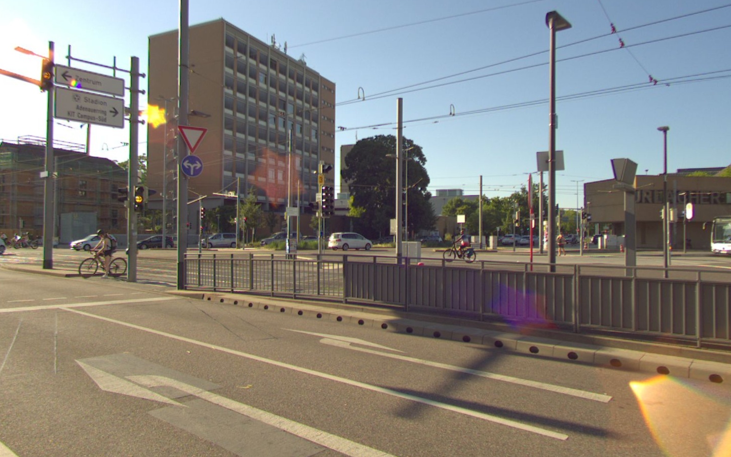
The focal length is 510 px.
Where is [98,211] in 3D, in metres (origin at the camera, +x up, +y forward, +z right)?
(2.62, 76.54, -41.87)

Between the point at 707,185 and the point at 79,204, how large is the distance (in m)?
80.1

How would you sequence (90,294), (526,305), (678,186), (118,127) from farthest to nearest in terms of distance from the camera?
(678,186), (118,127), (90,294), (526,305)

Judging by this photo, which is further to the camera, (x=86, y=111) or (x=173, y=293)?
(x=86, y=111)

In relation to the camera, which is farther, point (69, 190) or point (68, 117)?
point (69, 190)

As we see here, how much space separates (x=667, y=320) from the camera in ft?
22.1

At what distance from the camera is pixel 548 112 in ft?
25.3

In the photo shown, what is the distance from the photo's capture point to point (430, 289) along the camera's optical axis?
29.0 feet

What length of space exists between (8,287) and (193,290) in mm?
5106

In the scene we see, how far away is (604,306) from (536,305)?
901 mm

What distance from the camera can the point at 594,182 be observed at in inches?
2406

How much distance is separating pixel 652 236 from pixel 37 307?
6098cm

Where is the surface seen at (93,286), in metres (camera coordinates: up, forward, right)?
(-1.62, 14.13, -7.84)

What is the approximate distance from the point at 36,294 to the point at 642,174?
186 feet

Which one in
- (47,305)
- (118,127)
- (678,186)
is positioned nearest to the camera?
(47,305)

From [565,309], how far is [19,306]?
9984 millimetres

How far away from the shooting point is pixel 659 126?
1580 centimetres

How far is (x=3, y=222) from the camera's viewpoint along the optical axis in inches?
2588

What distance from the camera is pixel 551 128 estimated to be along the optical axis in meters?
7.73

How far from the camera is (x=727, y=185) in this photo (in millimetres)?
55958

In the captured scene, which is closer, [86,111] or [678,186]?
[86,111]

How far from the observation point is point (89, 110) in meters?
14.4

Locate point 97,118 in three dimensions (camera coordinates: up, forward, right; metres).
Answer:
(3.19, 14.52, -8.00)
